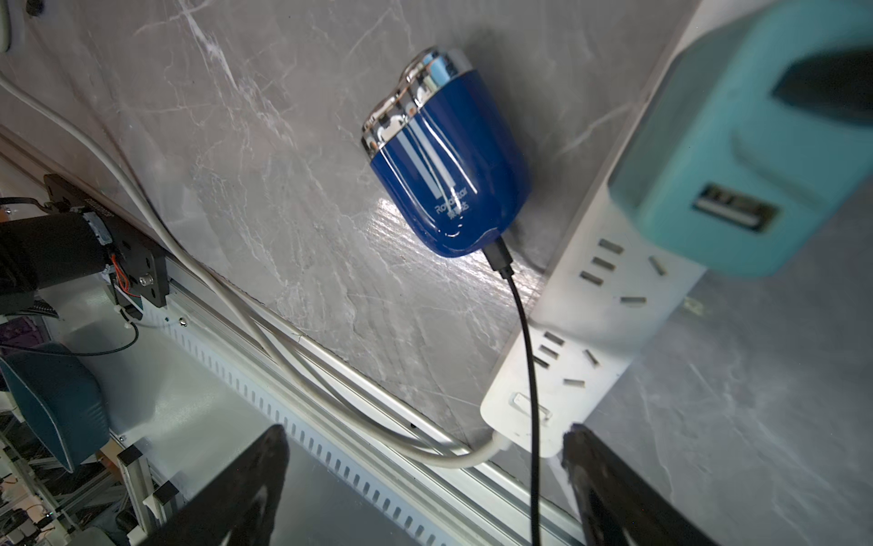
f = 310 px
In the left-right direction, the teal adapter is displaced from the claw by 48 millimeters to the right.
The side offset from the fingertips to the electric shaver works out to 7 millimeters to the right.
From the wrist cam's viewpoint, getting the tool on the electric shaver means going up.
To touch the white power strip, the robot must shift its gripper 60 millimeters to the right, 13 millimeters up and 35 millimeters forward.
